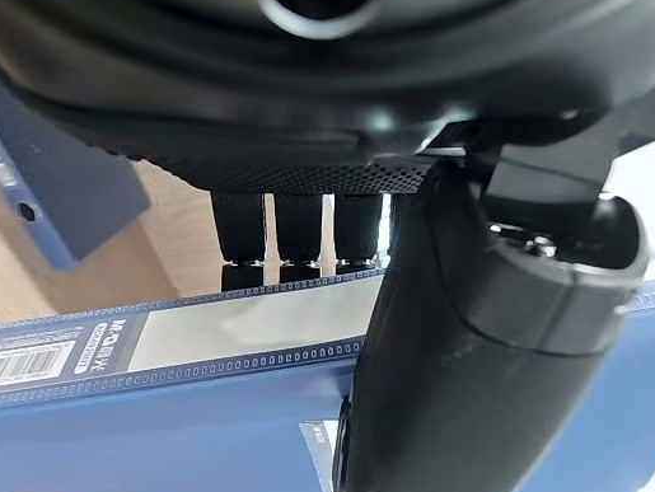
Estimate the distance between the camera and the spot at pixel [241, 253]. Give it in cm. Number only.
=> 14.5
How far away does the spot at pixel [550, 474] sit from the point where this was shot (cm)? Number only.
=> 12.9
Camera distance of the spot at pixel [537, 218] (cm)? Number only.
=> 6.0
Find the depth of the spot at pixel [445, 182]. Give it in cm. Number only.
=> 6.6
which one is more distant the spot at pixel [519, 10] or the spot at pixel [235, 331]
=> spot at pixel [235, 331]
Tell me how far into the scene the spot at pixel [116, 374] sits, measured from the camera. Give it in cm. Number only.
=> 11.6
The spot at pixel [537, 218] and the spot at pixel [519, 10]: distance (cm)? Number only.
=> 3.0
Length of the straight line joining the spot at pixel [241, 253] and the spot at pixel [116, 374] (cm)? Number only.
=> 5.5
